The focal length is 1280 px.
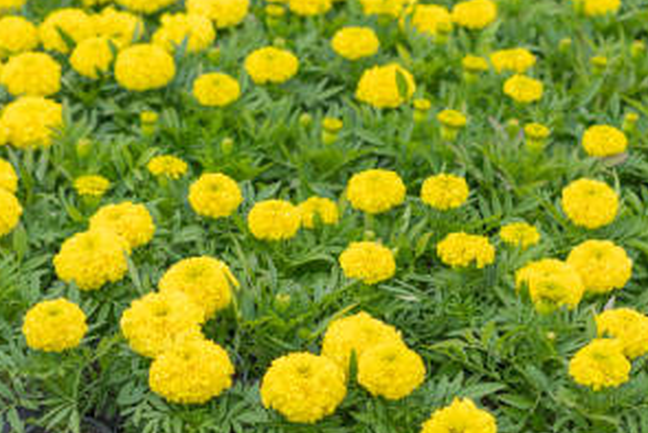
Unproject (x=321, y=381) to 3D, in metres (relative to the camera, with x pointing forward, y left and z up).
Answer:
(3.05, 0.01, -0.40)

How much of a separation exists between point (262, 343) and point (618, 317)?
0.93 m

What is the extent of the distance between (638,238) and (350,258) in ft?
2.87

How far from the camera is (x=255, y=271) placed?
3589mm

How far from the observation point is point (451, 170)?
4.04m

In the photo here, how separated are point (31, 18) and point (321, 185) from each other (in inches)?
65.4

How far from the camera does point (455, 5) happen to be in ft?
16.2

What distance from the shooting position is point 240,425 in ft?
10.6

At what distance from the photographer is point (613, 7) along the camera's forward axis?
187 inches

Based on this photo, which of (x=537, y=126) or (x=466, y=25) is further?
(x=466, y=25)

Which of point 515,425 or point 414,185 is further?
point 414,185

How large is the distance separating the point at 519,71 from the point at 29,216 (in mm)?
1722

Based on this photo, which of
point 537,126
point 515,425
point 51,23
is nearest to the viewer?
point 515,425

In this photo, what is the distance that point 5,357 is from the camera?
336 cm

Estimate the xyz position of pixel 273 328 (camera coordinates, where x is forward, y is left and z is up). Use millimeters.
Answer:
(3370, 134, -297)

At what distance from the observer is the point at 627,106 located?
14.6 ft

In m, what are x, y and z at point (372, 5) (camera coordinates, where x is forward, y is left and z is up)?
(4.82, -0.18, 0.78)

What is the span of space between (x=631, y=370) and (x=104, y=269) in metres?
1.41

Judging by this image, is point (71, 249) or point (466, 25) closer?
point (71, 249)

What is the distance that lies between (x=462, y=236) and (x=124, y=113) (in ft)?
4.63

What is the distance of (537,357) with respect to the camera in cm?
328

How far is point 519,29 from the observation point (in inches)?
187

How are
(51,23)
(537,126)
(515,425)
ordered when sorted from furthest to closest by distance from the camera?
(51,23)
(537,126)
(515,425)
